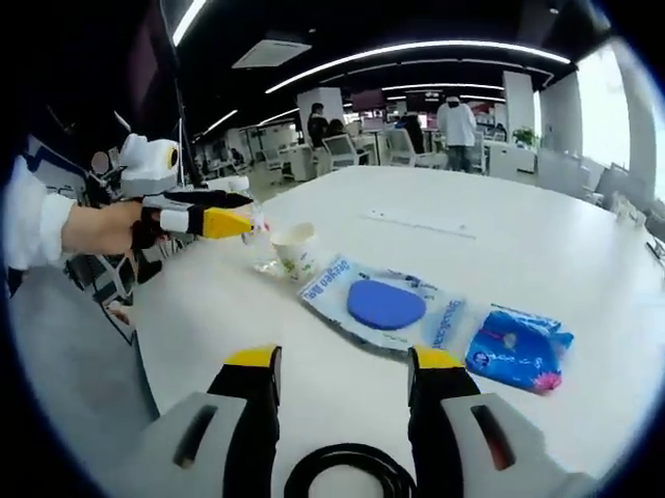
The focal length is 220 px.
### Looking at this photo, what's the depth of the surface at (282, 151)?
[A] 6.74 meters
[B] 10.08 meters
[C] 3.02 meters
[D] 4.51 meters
[D] 4.51 meters

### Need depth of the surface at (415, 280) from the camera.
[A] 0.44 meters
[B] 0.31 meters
[B] 0.31 meters

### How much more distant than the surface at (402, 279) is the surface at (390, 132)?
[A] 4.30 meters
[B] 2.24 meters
[B] 2.24 meters

